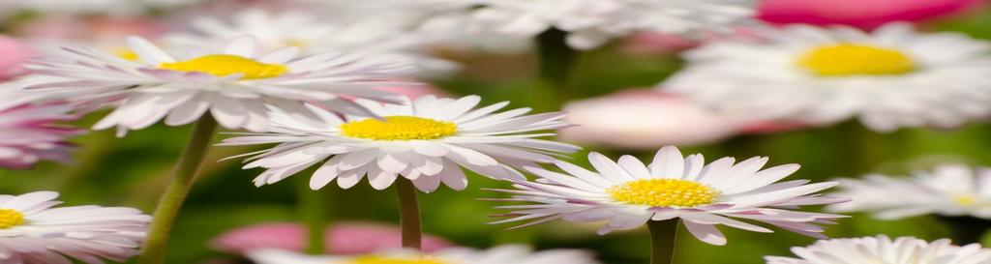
Prompt: which is nearer, the blurred pink flower at pixel column 334, row 236 or the yellow pollen disc at pixel column 228, row 67
Response: yellow pollen disc

Prompt: Estimate the true distance between the blurred pink flower at pixel column 334, row 236 and the yellow pollen disc at pixel column 228, row 67. [cm] Just the number.
Response: 8

Prompt: What distance separates the out-of-focus daisy at pixel column 211, row 83 from the camera in cm? Just the number.
Response: 16

Prompt: What's the span of the out-of-focus daisy at pixel column 211, row 83 along its longest direction in cm? Just the number.
Response: 3

